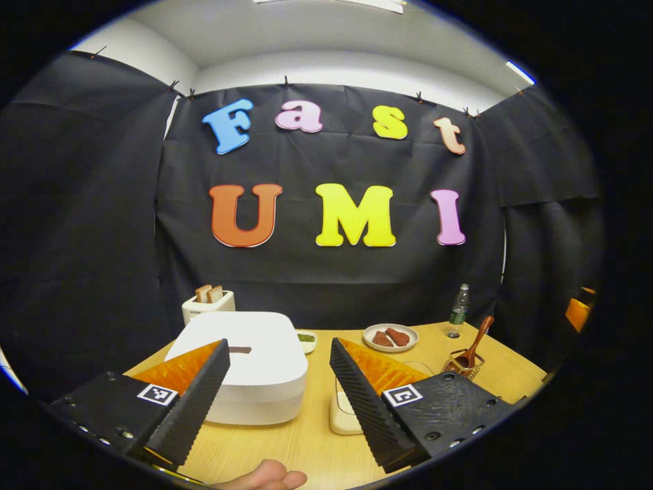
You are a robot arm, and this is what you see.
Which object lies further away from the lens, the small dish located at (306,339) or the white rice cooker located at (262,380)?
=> Probably the small dish.
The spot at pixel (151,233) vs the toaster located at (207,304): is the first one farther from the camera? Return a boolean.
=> True
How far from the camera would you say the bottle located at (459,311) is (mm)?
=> Its depth is about 645 mm.
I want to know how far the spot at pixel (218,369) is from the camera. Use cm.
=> Depth: 10 cm.
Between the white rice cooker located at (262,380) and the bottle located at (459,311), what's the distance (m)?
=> Around 0.71 m.
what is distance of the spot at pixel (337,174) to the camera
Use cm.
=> 93 cm, roughly.
